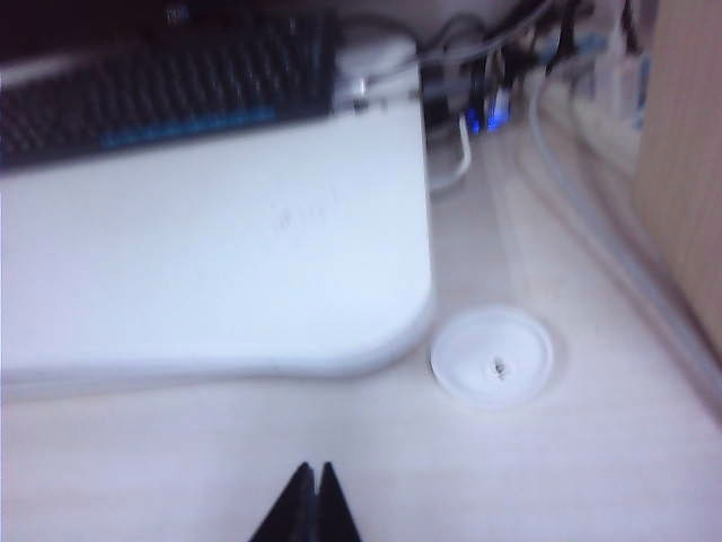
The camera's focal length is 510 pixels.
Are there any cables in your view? Yes, there are cables in view, towards the upper right.
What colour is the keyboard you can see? The keyboard is black.
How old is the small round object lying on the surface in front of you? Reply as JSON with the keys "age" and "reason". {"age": null, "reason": "The photo doesn't show how old the round object is."}
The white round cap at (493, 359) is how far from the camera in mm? 305
